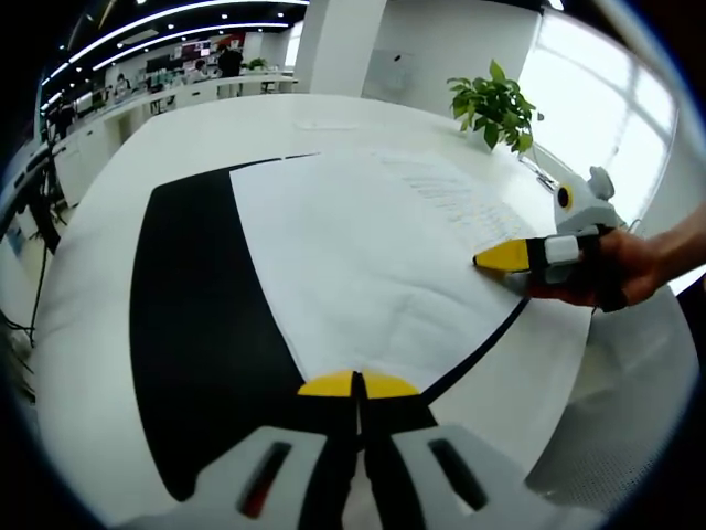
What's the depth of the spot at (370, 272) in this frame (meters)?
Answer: 0.173 meters.
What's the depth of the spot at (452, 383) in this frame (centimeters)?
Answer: 12.8 centimeters.
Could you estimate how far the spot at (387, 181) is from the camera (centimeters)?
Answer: 27.5 centimeters.
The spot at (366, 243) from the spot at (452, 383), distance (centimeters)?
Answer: 12.8 centimeters.
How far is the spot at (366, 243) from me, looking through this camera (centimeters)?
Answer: 19.4 centimeters.
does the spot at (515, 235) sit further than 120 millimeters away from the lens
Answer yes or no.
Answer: Yes.
